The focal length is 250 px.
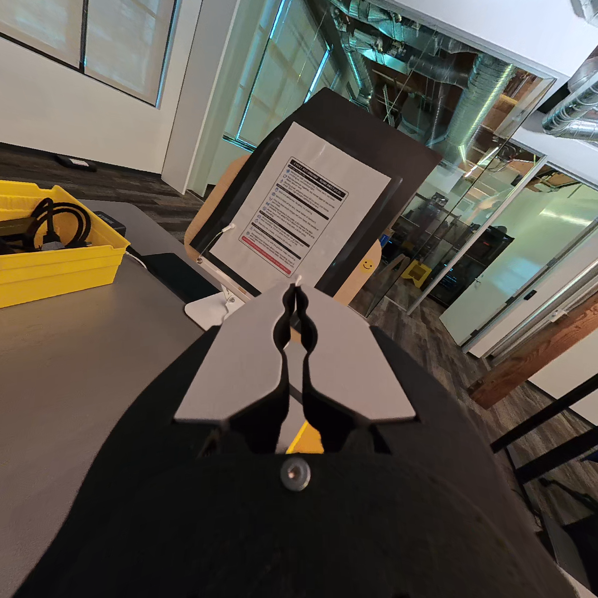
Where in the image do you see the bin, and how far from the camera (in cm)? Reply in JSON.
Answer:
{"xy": [64, 272], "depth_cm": 40.7}

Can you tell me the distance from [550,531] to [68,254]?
1329 millimetres

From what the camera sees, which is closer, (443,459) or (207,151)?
(443,459)

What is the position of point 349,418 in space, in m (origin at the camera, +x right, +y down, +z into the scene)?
(0.013, 0.031, 0.065)

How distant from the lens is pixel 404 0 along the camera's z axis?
2009mm

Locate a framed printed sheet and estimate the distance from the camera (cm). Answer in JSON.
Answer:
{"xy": [307, 210], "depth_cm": 44.6}

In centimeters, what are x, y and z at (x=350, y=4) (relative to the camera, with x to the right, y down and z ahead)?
(58.4, -333.8, 284.3)

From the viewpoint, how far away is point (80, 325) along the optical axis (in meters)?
0.41

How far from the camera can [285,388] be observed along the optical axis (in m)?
0.07

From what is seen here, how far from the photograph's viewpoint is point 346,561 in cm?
4.0

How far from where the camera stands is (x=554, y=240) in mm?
3266

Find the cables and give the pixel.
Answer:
(61, 220)

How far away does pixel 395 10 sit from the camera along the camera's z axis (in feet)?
7.00

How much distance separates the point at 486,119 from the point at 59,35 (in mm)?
5445

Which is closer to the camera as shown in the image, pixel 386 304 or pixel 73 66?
pixel 73 66

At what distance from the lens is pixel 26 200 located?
0.47 metres

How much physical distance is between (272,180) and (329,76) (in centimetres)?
619.1

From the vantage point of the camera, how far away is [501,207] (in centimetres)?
309.5

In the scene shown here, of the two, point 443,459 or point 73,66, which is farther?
point 73,66

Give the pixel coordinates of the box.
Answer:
(110, 221)

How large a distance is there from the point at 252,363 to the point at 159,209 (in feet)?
9.94
